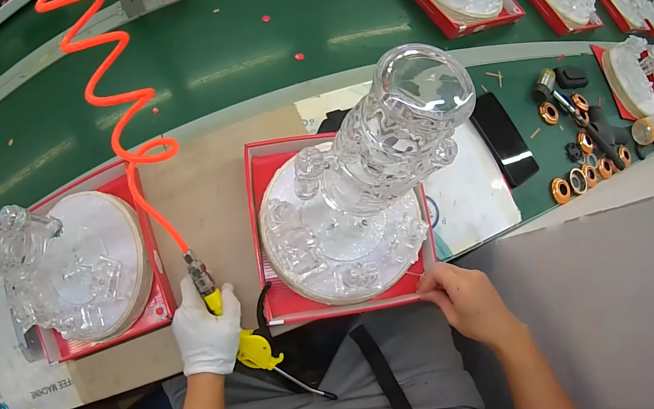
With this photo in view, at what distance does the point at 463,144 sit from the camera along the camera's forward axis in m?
0.542

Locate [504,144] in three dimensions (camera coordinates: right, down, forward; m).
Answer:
(0.302, -0.111, 0.549)

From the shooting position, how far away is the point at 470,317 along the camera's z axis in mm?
362

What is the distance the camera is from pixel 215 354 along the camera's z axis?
0.382 metres

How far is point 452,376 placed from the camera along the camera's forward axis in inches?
17.13

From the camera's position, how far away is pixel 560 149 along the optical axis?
0.579 meters

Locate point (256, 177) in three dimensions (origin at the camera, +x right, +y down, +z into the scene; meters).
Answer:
(-0.097, -0.038, 0.480)

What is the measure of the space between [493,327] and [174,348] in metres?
0.415

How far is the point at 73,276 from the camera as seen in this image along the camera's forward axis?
38.3cm

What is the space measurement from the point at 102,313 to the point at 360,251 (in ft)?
1.155

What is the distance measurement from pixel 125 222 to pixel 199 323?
0.560 feet

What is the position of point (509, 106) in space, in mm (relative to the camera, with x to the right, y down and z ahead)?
(337, -192, 582)

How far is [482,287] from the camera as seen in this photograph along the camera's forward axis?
371 millimetres

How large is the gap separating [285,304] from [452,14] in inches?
24.15

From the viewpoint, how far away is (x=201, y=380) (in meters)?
0.369

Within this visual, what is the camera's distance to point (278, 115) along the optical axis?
0.520 meters
